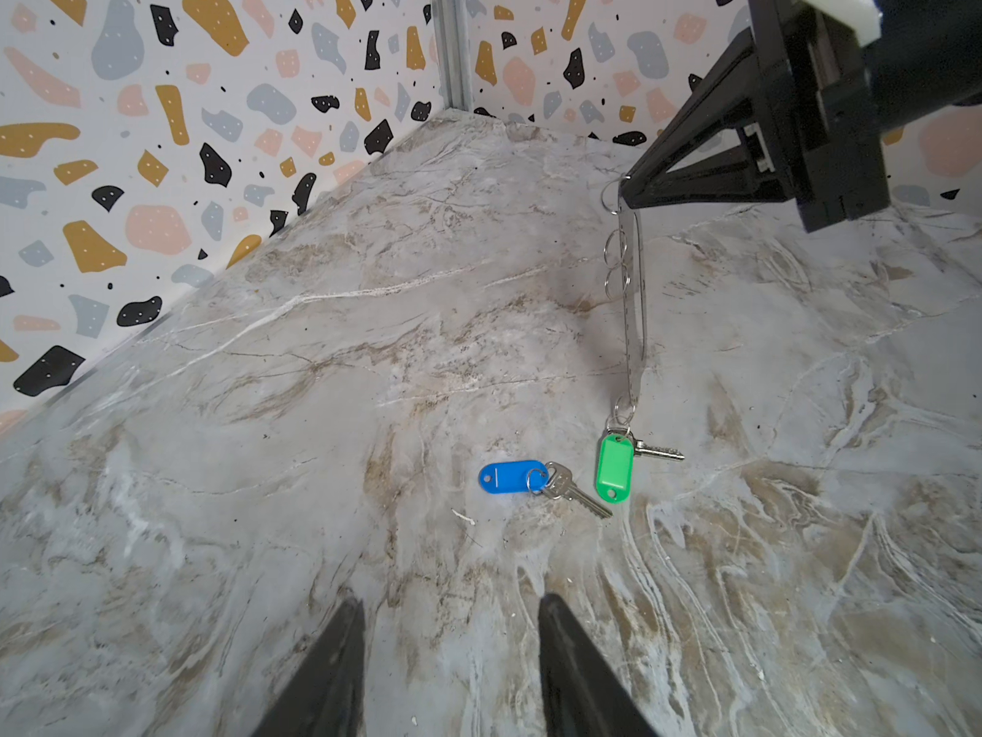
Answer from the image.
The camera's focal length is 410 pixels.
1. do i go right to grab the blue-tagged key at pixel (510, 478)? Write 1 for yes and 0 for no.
1
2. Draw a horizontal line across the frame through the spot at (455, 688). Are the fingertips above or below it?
above
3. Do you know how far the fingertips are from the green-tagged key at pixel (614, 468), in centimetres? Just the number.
22.3
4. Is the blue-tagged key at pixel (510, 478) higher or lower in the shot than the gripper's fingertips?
higher
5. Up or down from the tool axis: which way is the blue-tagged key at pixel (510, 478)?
down
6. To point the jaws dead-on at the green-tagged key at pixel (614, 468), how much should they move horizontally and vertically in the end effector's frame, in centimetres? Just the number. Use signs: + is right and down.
(11.8, 8.6)
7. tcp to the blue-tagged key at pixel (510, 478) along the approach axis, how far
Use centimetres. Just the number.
17.6
